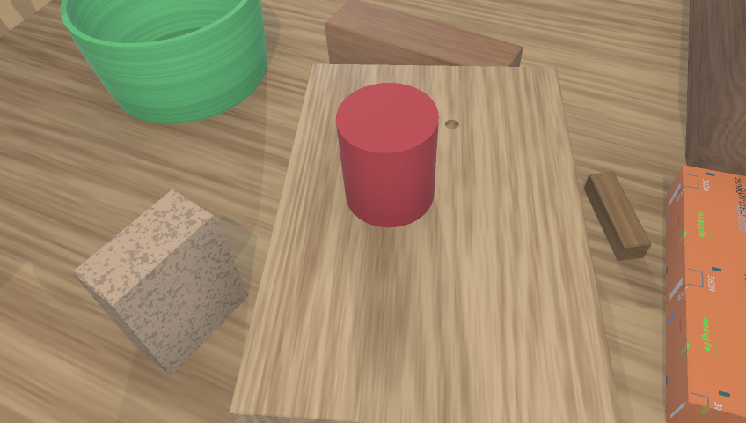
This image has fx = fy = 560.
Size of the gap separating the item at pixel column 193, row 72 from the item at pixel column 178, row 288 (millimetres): 129
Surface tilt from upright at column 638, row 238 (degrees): 90
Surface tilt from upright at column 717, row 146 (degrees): 0
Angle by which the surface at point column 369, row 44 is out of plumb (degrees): 0
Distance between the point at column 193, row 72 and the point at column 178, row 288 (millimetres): 173
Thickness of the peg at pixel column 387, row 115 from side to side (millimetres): 44
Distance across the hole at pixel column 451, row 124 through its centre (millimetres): 8
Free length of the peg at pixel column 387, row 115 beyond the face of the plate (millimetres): 51
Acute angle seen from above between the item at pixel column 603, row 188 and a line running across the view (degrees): 83
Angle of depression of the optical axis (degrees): 52
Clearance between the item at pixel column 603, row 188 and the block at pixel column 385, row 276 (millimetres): 24
